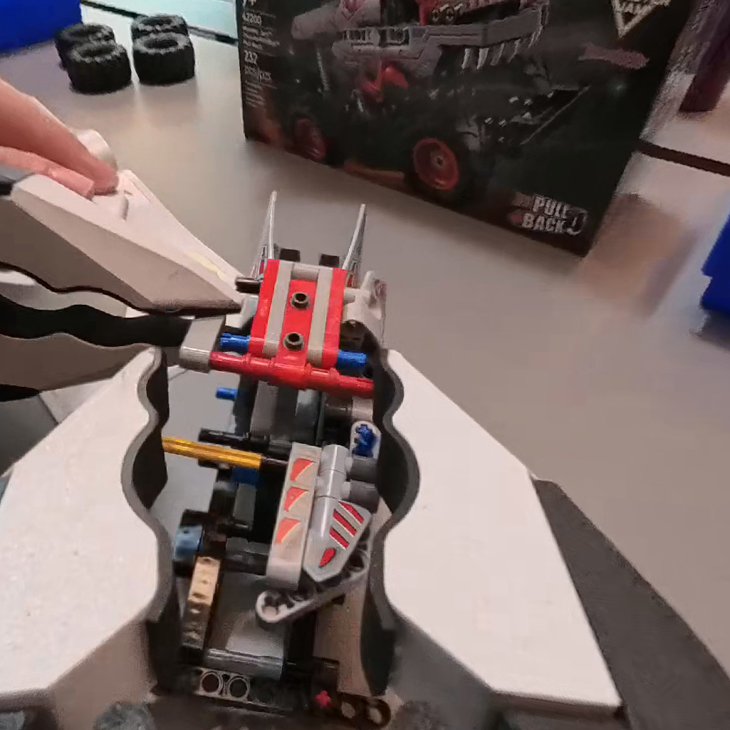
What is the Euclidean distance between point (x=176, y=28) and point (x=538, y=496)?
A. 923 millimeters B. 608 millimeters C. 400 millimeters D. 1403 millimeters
B
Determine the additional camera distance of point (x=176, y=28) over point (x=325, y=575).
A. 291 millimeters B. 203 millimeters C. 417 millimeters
C
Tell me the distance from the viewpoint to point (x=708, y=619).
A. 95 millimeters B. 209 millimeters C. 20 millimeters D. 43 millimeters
B
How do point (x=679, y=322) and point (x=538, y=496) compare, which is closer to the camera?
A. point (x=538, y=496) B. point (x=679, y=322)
A
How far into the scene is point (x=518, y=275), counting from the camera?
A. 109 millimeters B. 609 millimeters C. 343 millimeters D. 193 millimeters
C
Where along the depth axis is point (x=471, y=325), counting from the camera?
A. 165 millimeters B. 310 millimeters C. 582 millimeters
B
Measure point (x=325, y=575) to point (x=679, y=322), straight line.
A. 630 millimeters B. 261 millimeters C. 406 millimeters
B
